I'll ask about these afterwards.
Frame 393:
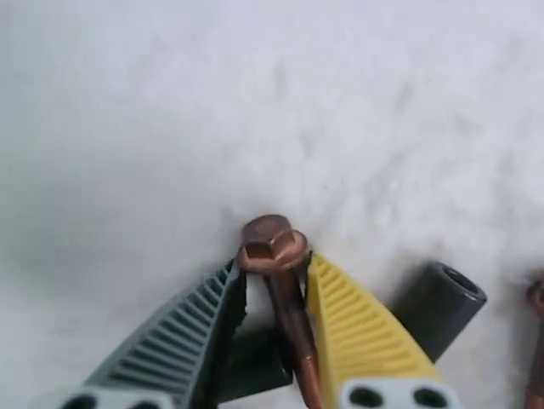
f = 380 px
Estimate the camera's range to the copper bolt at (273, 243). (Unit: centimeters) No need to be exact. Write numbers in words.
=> Eleven centimetres.
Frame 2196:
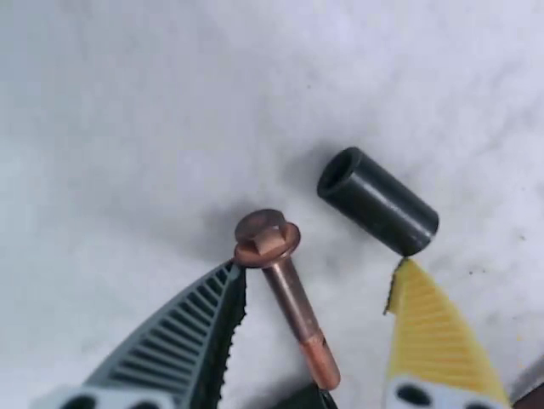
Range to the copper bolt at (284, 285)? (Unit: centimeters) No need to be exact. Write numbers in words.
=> Twelve centimetres.
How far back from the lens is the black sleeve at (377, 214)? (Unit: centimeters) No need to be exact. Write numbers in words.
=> Eleven centimetres.
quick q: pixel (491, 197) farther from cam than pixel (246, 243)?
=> Yes.
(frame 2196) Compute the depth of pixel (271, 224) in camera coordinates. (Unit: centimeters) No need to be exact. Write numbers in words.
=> Eleven centimetres.
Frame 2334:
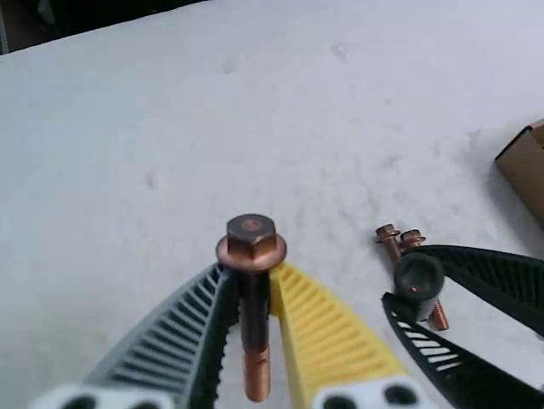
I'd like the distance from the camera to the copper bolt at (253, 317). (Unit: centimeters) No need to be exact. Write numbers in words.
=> Thirteen centimetres.
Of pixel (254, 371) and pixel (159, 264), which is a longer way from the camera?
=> Pixel (159, 264).
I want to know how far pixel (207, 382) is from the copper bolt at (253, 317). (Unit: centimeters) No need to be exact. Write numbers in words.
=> Five centimetres.
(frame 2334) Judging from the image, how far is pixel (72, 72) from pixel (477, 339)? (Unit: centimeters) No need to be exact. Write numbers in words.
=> Fifty-three centimetres.
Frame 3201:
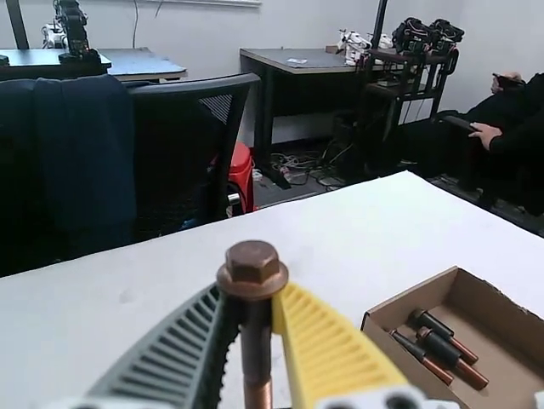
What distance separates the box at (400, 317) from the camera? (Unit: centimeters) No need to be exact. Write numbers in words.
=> Forty-nine centimetres.
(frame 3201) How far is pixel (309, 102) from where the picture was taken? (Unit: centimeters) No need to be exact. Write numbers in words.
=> Two hundred eighty-three centimetres.
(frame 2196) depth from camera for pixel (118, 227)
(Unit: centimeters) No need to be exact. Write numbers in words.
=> Thirteen centimetres.
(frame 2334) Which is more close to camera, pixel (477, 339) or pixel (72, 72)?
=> Pixel (477, 339).
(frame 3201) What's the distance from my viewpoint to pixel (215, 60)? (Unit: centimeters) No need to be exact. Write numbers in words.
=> Two hundred sixty-seven centimetres.
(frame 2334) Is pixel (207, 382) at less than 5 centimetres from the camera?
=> No.
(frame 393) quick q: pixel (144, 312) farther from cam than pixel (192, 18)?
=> Yes.
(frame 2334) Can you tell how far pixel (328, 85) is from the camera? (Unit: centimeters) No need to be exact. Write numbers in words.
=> Forty-four centimetres.
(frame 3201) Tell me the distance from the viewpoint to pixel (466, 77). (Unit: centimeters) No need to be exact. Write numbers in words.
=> Two hundred eighty-one centimetres.
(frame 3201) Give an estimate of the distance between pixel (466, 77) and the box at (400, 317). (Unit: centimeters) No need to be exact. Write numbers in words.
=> Two hundred eighty-five centimetres.
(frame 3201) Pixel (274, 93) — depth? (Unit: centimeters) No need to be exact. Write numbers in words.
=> Two hundred seventy centimetres.
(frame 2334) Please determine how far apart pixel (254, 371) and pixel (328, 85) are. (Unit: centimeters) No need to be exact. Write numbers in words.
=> Thirty-six centimetres.
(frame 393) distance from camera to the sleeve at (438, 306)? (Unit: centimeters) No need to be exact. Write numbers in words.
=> Twelve centimetres.
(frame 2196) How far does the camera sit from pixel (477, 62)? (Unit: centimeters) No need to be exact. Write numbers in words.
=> Twelve centimetres.
